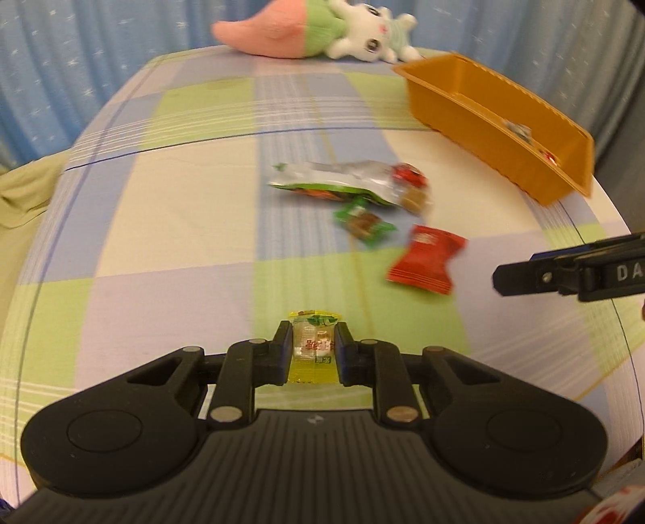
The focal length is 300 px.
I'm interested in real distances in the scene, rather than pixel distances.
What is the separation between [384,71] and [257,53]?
0.24 metres

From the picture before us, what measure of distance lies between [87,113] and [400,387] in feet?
3.33

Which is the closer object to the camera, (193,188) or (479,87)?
(193,188)

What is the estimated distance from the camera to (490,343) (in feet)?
0.63

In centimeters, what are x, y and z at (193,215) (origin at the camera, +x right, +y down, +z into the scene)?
(-10.8, -3.6, 25.2)

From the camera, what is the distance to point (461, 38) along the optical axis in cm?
59.1

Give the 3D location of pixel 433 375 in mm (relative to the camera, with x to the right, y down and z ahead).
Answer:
(36, 36, 80)

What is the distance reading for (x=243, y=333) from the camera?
0.20 meters

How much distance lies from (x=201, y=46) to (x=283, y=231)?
652 millimetres

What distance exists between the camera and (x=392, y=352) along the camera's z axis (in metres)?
0.10

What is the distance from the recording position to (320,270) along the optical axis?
0.23 meters

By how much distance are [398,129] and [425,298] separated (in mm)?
228

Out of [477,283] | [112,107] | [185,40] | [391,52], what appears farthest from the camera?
[185,40]

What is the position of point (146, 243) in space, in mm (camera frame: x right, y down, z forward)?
(-147, -11, 234)

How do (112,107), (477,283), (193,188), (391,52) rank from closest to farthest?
(477,283) < (193,188) < (112,107) < (391,52)

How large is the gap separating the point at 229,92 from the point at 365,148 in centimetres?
23.0

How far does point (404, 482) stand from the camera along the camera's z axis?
0.04m

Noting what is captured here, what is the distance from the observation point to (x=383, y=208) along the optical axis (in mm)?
262

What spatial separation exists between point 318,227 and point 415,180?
0.352ft

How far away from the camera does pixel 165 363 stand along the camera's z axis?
0.08 meters

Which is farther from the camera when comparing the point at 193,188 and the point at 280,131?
the point at 280,131

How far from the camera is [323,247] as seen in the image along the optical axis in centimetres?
23.8
